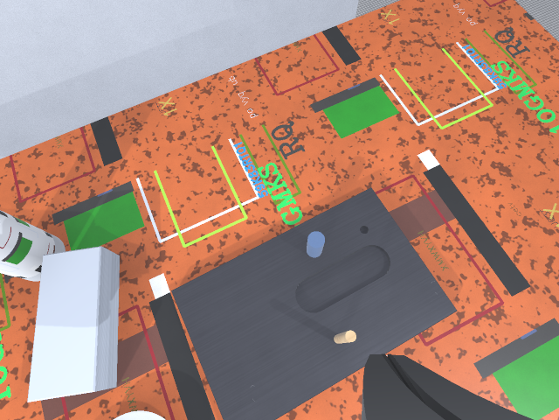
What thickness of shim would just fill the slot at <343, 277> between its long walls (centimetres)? 2.9
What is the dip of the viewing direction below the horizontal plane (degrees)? 68
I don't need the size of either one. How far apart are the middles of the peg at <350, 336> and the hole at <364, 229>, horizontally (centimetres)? 9.3
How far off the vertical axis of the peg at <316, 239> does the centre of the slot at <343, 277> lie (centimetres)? 3.3
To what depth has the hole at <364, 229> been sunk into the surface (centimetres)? 0.5
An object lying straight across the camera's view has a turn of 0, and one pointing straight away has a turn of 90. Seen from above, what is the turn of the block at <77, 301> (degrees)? 82
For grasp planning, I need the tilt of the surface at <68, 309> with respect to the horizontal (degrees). 0
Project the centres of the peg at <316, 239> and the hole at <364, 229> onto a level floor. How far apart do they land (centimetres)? 4.7
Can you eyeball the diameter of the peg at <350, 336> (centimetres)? 0.7
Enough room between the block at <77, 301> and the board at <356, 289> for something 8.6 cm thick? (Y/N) N
